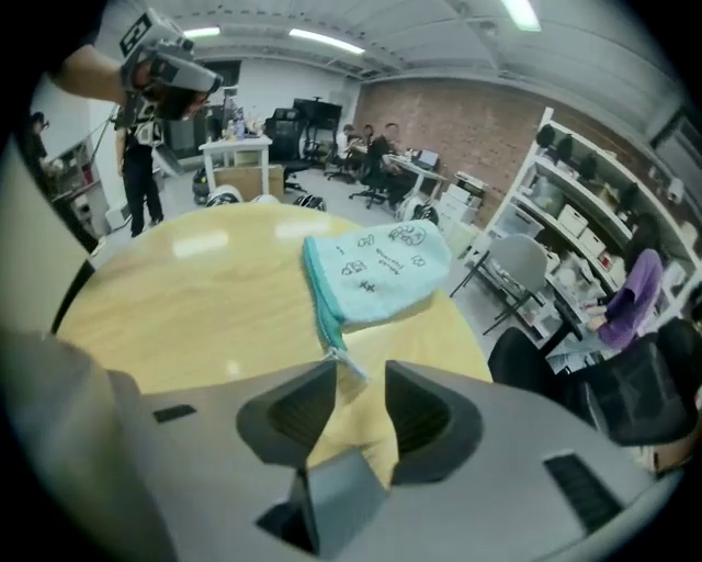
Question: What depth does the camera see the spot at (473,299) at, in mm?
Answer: 1467 millimetres

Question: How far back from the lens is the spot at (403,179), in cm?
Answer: 214.8 centimetres

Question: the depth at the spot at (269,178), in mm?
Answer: 1342 millimetres

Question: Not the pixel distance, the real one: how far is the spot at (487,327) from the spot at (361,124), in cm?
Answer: 492.7 centimetres

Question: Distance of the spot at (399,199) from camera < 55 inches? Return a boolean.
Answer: false

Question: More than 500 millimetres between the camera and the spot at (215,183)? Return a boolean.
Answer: true

